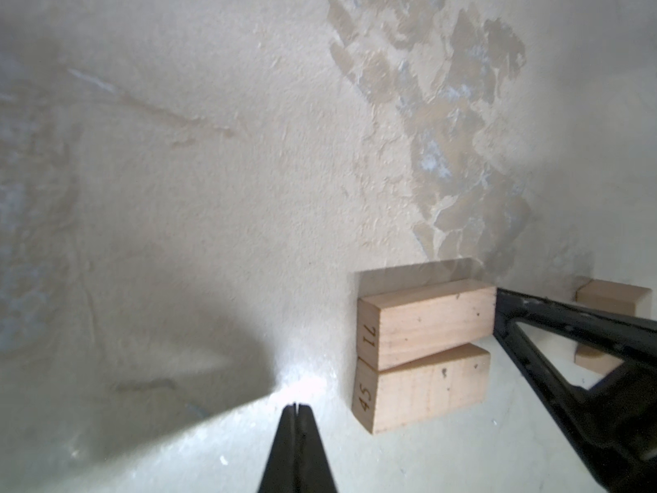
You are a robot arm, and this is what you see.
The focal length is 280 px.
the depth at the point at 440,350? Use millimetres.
Roughly 133 millimetres.
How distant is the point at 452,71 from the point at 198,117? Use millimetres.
About 121 millimetres.
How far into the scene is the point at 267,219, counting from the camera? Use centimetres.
Its depth is about 9.8 centimetres.
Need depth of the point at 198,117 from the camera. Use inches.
3.2 inches or so.
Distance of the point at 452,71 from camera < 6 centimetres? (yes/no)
no
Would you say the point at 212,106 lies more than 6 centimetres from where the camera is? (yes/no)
yes
